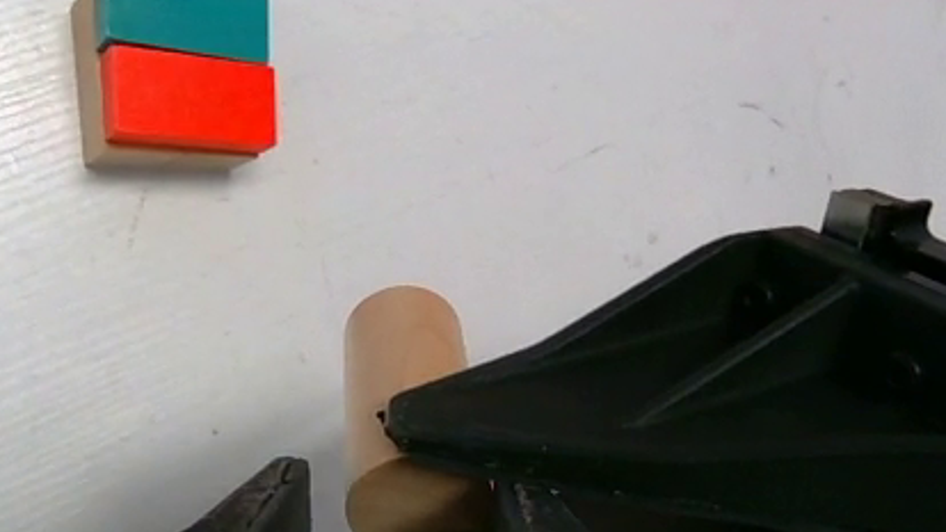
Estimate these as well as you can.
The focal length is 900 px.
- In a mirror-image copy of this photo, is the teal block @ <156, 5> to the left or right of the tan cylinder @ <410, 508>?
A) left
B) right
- B
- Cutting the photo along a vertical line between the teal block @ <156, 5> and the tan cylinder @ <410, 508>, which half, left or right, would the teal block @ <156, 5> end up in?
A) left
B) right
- A
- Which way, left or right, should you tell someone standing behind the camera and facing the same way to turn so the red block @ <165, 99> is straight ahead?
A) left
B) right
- A
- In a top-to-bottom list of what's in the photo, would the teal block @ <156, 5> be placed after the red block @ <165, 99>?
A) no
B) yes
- A
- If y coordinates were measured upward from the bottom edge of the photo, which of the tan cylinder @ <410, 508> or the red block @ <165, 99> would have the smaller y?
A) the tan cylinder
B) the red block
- A
